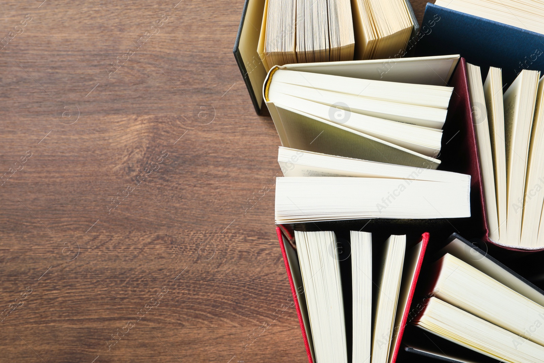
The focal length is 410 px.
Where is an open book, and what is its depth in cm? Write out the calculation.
Location: (363, 110)
Edge pixels: (266, 103), (446, 115)
Span in pixels = sqrt((446 - 266)^2 + (115 - 103)^2) = 180 px
True span ≈ 13.3 cm
Depth = focal length * true span / span in pixels = 410 * 13.3 / 180 = 30.3 cm
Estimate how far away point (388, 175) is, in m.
0.28
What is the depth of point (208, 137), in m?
0.42
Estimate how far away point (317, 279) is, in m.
0.28
